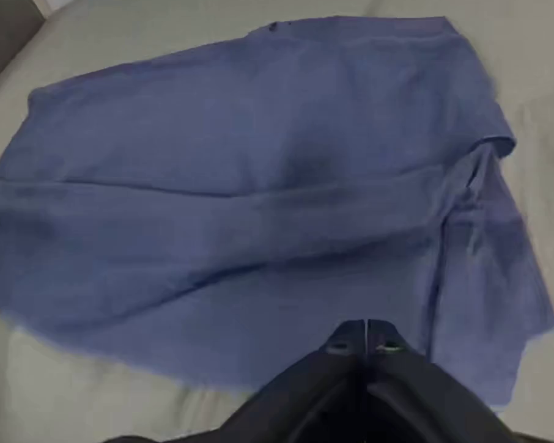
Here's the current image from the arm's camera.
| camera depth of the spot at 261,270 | 22.0 cm |
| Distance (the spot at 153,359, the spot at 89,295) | 7.8 cm |
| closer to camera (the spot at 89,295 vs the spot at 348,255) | The spot at 348,255 |
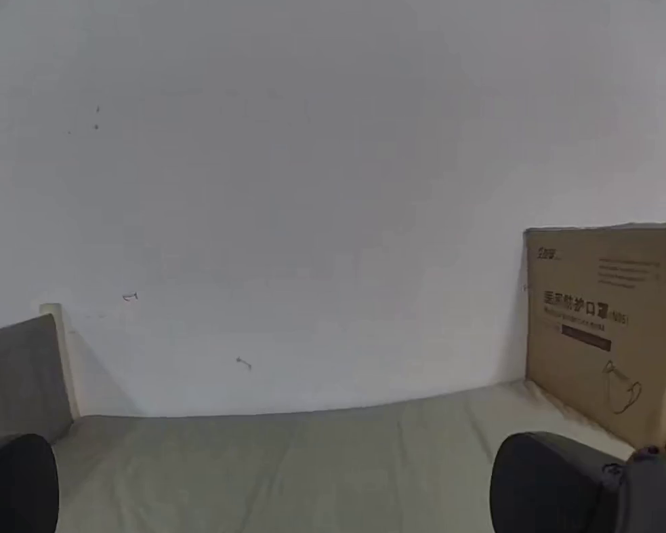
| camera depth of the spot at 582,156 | 117.1 cm |
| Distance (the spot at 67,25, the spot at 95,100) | 36.4 cm |
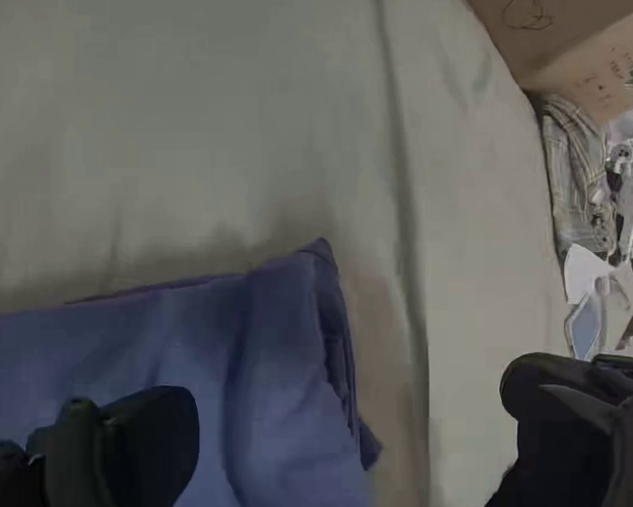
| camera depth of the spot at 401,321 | 22.6 cm |
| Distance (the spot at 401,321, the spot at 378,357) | 3.4 cm |
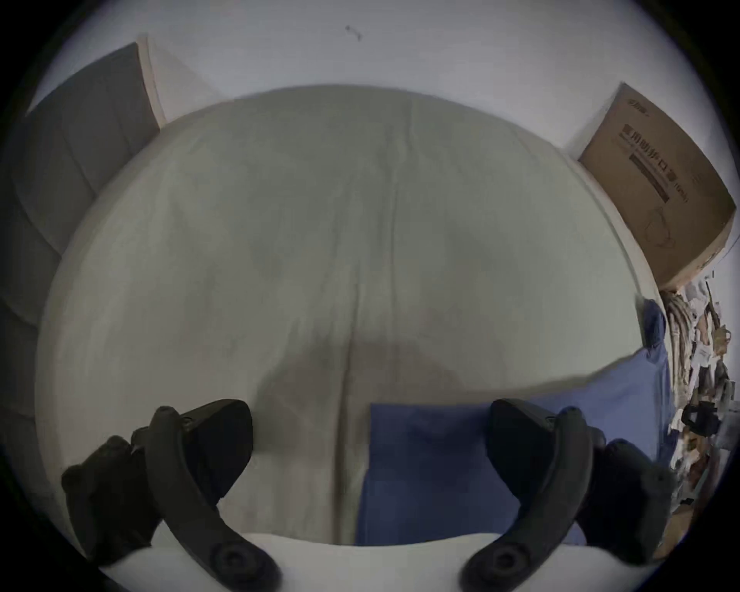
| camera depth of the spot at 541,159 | 30.2 cm |
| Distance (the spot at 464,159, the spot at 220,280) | 28.1 cm |
